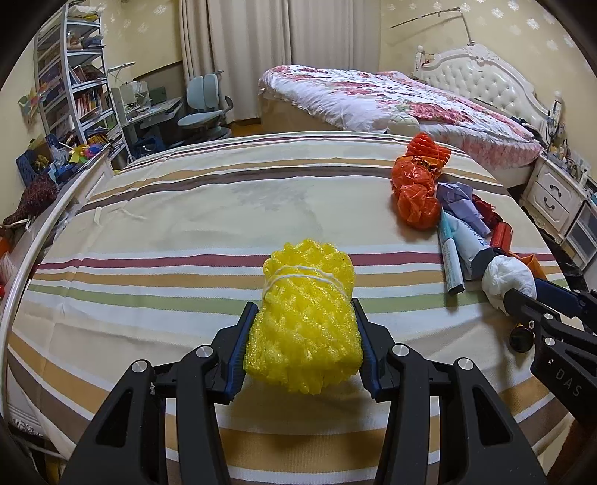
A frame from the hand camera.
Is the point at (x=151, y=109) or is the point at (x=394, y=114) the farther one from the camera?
The point at (x=151, y=109) is farther.
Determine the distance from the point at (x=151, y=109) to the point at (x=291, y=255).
Just about 231.4 centimetres.
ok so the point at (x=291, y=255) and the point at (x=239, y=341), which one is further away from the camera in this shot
The point at (x=291, y=255) is further away.
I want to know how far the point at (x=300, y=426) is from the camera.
That's 9.6 centimetres.
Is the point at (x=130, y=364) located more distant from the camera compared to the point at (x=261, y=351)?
Yes
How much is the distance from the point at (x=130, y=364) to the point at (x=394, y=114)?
72.0 centimetres
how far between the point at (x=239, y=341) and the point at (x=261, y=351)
Looks like 1.1 centimetres.
